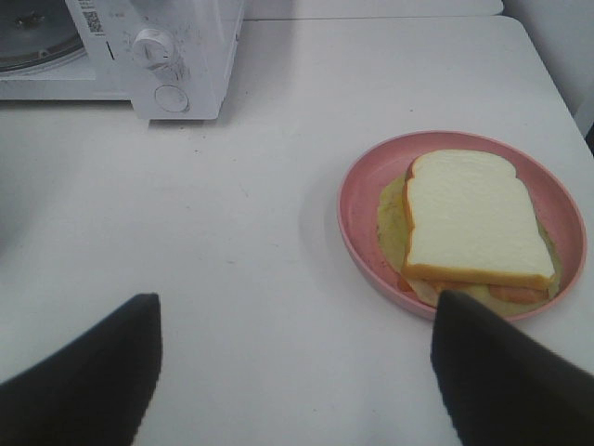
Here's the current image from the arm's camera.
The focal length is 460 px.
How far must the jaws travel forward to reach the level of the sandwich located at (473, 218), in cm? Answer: Along the gripper's pointing direction, the sandwich located at (473, 218) lies ahead of the fingertips by 24.7 cm.
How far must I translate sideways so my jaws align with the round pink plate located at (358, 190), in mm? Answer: Measured left/right from the fingertips, the round pink plate located at (358, 190) sits 68 mm right.
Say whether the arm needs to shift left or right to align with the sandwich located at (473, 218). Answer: From the hand's current position, the sandwich located at (473, 218) is to the right.
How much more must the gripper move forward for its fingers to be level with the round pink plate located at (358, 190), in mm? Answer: Measured along the approach axis, the fingertips are short of the round pink plate located at (358, 190) by 329 mm.
